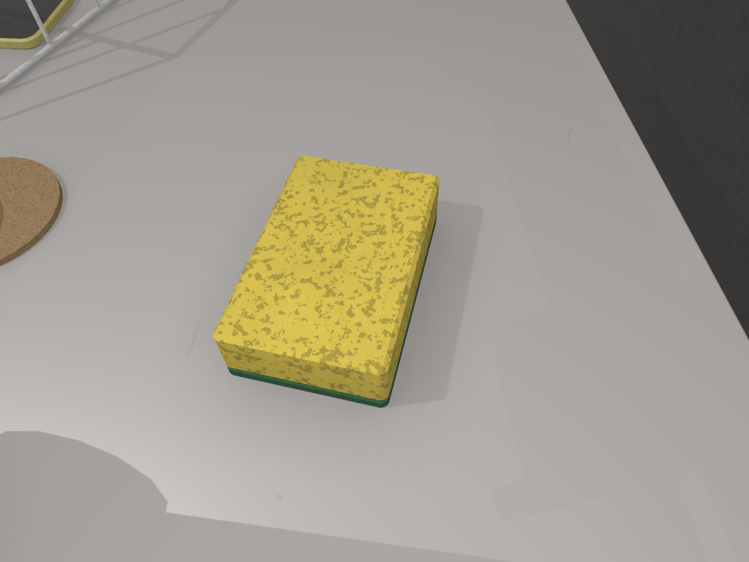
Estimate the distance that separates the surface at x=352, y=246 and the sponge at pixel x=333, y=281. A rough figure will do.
The surface at x=352, y=246 and the sponge at pixel x=333, y=281 are 2 cm apart.

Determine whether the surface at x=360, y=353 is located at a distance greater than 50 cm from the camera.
No.

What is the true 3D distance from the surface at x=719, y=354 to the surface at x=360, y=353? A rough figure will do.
The surface at x=719, y=354 and the surface at x=360, y=353 are 16 cm apart.

